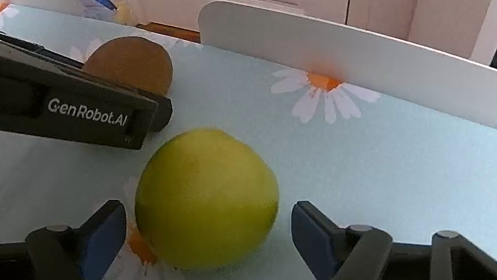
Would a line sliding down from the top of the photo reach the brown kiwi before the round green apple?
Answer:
yes
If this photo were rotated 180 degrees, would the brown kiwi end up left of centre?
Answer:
no
